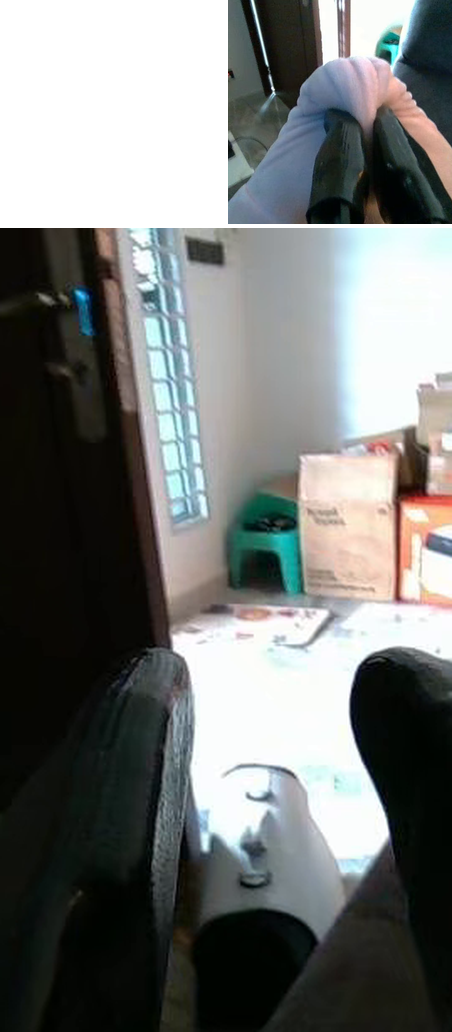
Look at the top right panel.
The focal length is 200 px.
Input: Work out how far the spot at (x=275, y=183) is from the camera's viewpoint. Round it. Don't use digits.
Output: ten centimetres
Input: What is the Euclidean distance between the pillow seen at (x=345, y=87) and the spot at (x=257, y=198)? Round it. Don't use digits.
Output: seven centimetres
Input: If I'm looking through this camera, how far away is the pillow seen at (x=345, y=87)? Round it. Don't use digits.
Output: eight centimetres
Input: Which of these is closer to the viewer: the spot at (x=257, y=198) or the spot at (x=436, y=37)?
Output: the spot at (x=257, y=198)
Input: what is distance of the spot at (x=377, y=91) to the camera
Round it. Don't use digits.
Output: eight centimetres
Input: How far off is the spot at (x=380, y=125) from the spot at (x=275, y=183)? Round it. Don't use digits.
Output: six centimetres
